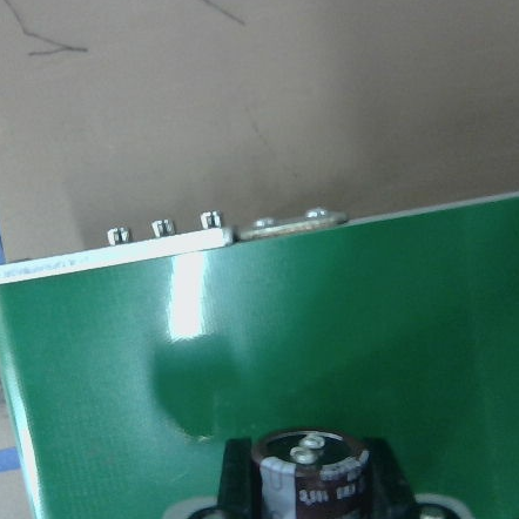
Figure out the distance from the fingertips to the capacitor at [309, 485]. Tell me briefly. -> Around 1.2 in to the capacitor at [309, 485].
